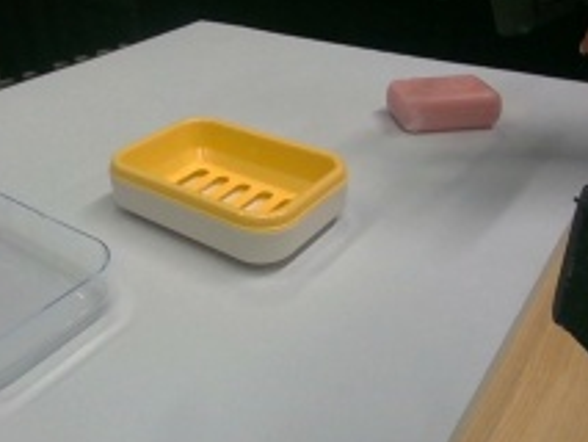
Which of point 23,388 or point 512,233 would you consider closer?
point 23,388

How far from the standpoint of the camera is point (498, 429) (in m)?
0.267

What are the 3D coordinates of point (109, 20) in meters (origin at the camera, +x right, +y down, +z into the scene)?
(-0.762, -0.827, 2.349)

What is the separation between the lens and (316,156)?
1.213ft

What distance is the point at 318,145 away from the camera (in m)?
0.468

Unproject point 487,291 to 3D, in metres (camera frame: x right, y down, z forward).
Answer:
(0.096, 0.035, 0.323)

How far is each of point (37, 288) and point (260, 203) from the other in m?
0.141

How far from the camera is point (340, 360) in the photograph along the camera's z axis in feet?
0.905

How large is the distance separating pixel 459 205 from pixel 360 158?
84 mm

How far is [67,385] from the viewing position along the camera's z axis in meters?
0.253

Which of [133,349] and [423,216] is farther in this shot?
[423,216]

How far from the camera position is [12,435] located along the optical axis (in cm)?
23.0

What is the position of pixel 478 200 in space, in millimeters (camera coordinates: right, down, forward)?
(115, -14, 400)

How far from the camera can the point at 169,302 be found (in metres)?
0.303

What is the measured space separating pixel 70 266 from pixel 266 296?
109mm

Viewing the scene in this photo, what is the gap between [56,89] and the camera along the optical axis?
0.563 metres

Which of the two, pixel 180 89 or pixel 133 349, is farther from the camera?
pixel 180 89

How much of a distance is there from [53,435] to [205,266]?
4.88 inches

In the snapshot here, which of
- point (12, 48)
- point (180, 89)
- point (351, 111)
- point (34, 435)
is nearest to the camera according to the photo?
point (34, 435)

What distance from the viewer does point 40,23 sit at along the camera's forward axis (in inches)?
89.74

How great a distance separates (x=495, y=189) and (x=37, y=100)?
15.95 inches

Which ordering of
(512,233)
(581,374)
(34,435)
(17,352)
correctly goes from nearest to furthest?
(34,435), (17,352), (581,374), (512,233)

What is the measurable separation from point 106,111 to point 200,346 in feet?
1.014
